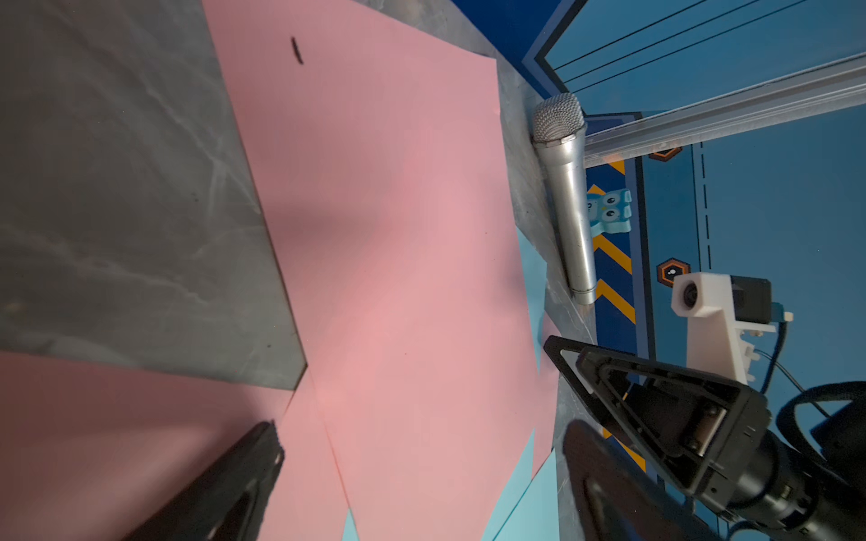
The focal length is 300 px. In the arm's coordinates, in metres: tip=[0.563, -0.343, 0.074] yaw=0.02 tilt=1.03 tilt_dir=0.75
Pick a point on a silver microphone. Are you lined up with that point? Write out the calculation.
Silver microphone: pixel (557, 121)
Going straight down, the gripper lands at: (338, 409)
Offset right in the picture: about 0.203 m
Offset up in the picture: about 0.200 m
Picture right, in the arm's axes = (cos(yaw), sin(yaw)) = (cos(0.02), sin(0.02)) = (1.000, 0.020)
Picture up, in the arm's axes = (-sin(yaw), cos(yaw)) = (-0.020, 1.000)
Move = offset right * picture right + offset up * picture up = 0.203 * (1.000, 0.020) + 0.200 * (-0.020, 1.000) = (0.199, 0.204) m
Goal = tip + move = (0.563, -0.343) + (0.199, 0.204) = (0.762, -0.139) m
Length of the move = sqrt(0.199^2 + 0.204^2) = 0.285 m
Lined up (within 0.02 m)? 0.285 >= 0.02, so no
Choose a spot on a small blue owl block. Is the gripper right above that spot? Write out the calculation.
Small blue owl block: pixel (609, 207)
Going straight down, the gripper lands at: (338, 409)
Offset right in the picture: about 0.331 m
Offset up in the picture: about 0.150 m
Picture right, in the arm's axes = (cos(yaw), sin(yaw)) = (cos(0.02), sin(0.02)) = (1.000, 0.020)
Picture up, in the arm's axes = (-sin(yaw), cos(yaw)) = (-0.020, 1.000)
Move = offset right * picture right + offset up * picture up = 0.331 * (1.000, 0.020) + 0.150 * (-0.020, 1.000) = (0.328, 0.157) m
Goal = tip + move = (0.563, -0.343) + (0.328, 0.157) = (0.891, -0.186) m
Length of the move = sqrt(0.328^2 + 0.157^2) = 0.364 m
Lined up (within 0.02 m)? 0.364 >= 0.02, so no
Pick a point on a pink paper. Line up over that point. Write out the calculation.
Pink paper: pixel (371, 134)
Going straight down, the gripper lands at: (338, 409)
Offset right in the picture: about 0.010 m
Offset up in the picture: about 0.115 m
Picture right, in the arm's axes = (cos(yaw), sin(yaw)) = (cos(0.02), sin(0.02)) = (1.000, 0.020)
Picture up, in the arm's axes = (-sin(yaw), cos(yaw)) = (-0.020, 1.000)
Move = offset right * picture right + offset up * picture up = 0.010 * (1.000, 0.020) + 0.115 * (-0.020, 1.000) = (0.008, 0.115) m
Goal = tip + move = (0.563, -0.343) + (0.008, 0.115) = (0.571, -0.228) m
Length of the move = sqrt(0.008^2 + 0.115^2) = 0.115 m
Lined up before moving (within 0.02 m)? 0.115 >= 0.02, so no
